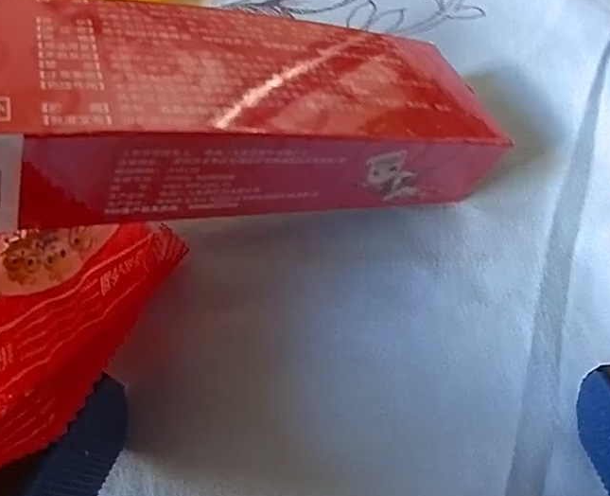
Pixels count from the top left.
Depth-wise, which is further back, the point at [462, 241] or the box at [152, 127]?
point at [462, 241]
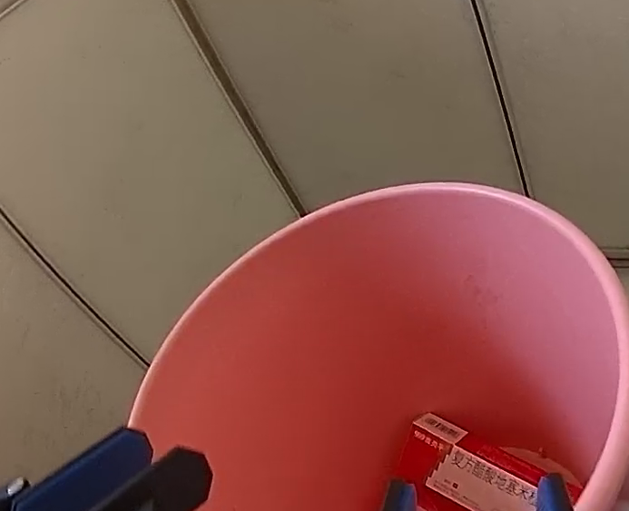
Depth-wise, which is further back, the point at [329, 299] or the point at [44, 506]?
point at [329, 299]
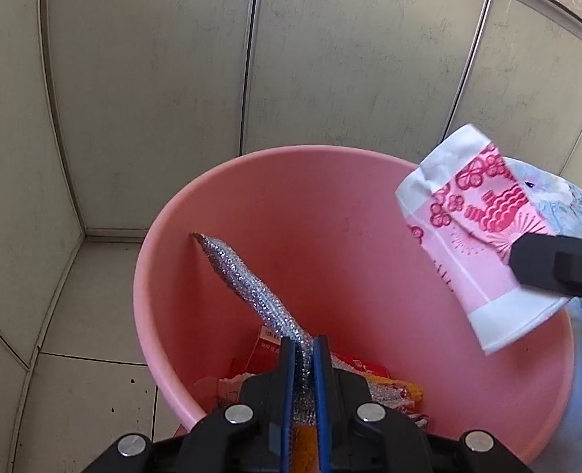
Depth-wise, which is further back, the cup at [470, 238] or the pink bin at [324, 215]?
pink bin
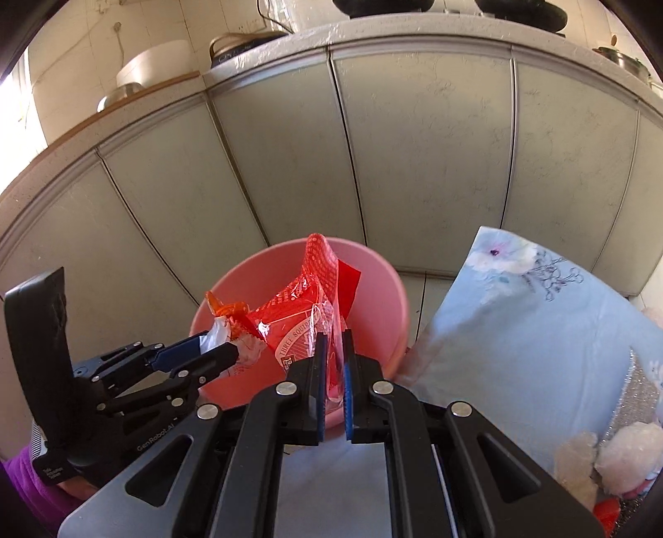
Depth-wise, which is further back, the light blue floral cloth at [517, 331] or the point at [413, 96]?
point at [413, 96]
